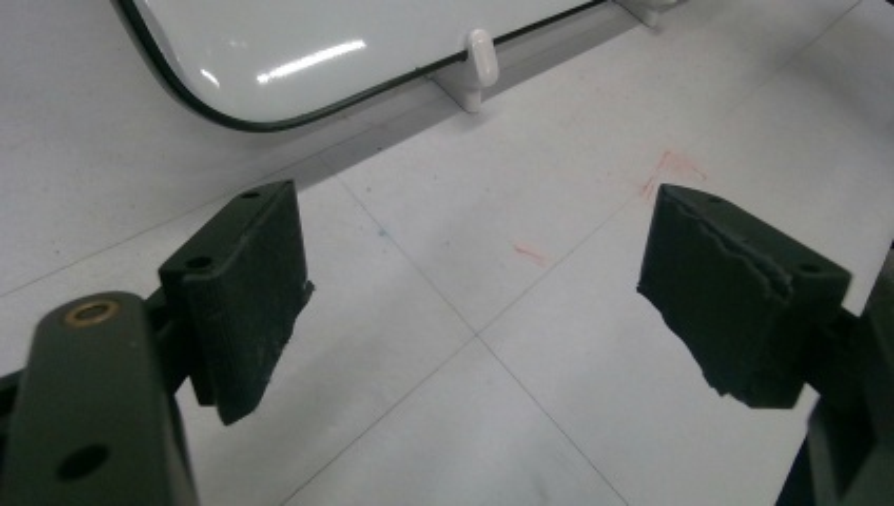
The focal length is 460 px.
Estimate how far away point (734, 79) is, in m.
0.29
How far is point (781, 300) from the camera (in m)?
0.07
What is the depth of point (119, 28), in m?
0.18
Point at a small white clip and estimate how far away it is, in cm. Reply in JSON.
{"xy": [471, 76], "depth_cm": 19.3}
